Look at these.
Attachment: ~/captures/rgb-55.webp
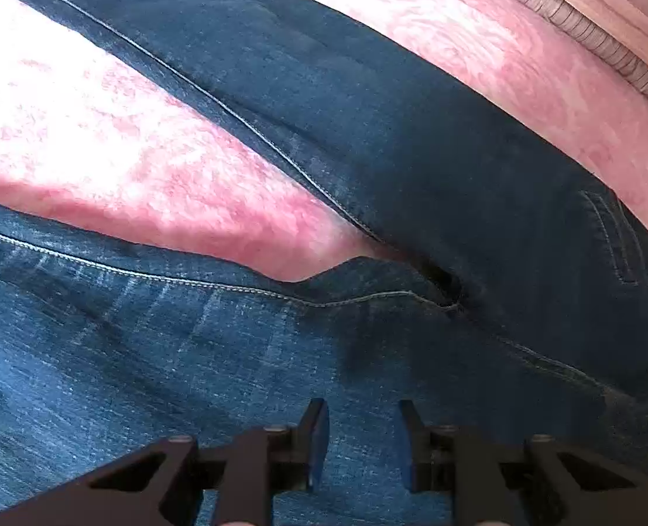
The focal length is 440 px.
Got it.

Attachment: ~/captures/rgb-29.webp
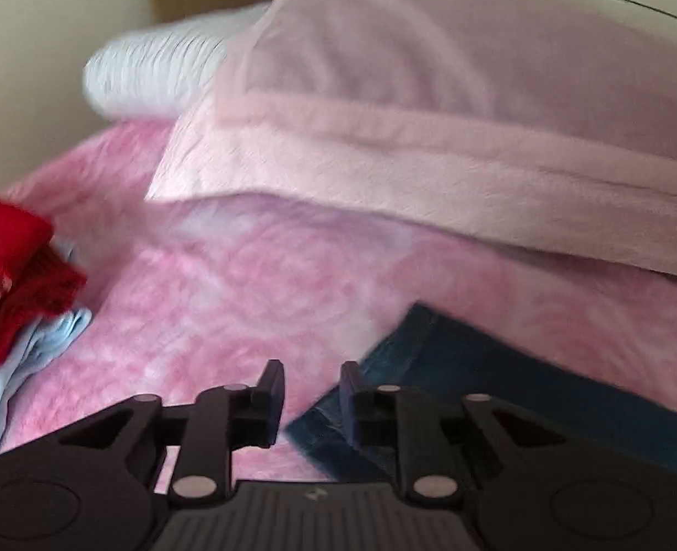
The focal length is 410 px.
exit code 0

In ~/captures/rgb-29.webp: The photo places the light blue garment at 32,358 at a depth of 22.8 cm.
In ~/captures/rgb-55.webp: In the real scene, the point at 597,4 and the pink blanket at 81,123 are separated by 68.5 cm, point to point.
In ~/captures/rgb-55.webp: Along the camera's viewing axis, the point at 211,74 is 26.8 cm out.
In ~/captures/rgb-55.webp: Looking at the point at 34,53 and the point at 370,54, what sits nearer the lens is the point at 34,53.
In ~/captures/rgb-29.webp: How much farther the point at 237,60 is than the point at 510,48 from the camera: 4.2 cm.
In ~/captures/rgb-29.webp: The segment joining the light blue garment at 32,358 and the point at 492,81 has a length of 37.0 cm.
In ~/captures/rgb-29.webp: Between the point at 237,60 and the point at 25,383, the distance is 29.2 cm.
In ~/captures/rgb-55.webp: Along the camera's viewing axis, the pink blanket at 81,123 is 23.2 cm out.
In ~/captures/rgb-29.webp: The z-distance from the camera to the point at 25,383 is 21.9 cm.
